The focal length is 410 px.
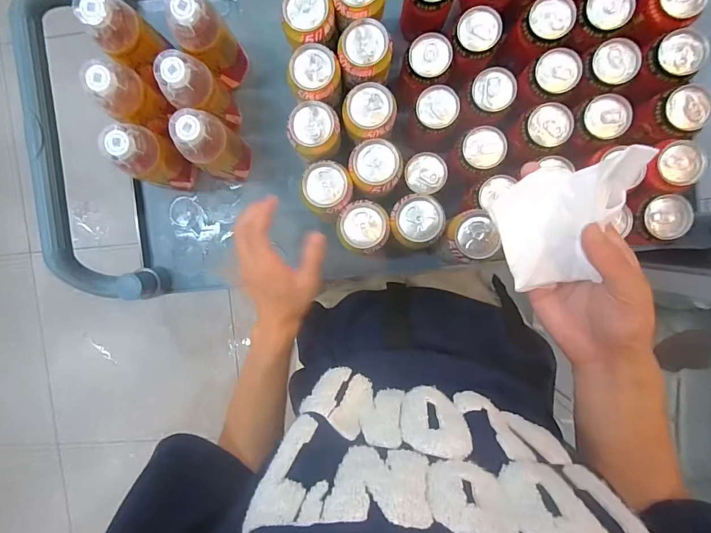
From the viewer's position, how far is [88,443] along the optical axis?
1.69 metres

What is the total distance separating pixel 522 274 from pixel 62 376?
6.216 feet

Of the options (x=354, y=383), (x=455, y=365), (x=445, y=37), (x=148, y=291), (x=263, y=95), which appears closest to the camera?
(x=354, y=383)

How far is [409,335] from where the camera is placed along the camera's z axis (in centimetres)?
48.5

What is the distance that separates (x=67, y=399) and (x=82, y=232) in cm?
71.4

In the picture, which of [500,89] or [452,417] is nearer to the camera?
[452,417]

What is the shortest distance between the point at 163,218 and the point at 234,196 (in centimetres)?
12.3

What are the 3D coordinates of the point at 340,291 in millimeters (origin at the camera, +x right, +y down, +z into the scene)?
(-31, 48, 758)

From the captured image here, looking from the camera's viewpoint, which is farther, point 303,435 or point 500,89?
point 500,89

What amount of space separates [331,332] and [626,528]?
13.55 inches

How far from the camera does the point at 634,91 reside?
0.54 meters

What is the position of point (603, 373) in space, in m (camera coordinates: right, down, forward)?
(0.206, 0.090, 0.357)

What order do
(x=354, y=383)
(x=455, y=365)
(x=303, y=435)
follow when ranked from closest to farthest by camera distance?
1. (x=303, y=435)
2. (x=354, y=383)
3. (x=455, y=365)

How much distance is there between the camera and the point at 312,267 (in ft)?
1.50

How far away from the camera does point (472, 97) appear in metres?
0.54

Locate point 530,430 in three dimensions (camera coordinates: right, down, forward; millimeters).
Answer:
(146, 138, 355)

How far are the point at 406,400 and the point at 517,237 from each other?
0.17m

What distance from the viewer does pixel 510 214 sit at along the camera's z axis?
349 millimetres

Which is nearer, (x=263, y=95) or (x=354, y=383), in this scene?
(x=354, y=383)

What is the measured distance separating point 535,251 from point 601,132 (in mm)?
282

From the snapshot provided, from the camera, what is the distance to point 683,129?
1.726ft

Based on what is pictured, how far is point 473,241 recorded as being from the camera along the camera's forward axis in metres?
0.48

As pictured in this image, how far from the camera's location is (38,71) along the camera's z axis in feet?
1.69
